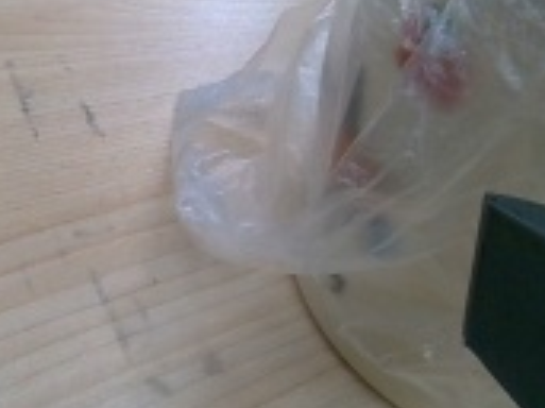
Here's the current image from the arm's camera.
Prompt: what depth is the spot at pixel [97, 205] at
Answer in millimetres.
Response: about 219mm

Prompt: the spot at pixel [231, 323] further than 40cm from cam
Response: no

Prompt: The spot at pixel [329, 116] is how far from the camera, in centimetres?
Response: about 16.2cm

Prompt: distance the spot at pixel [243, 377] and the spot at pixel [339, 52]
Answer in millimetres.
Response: about 94mm

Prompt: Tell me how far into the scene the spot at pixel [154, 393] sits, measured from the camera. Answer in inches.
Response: about 7.3in

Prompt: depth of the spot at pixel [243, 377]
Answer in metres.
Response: about 0.195m

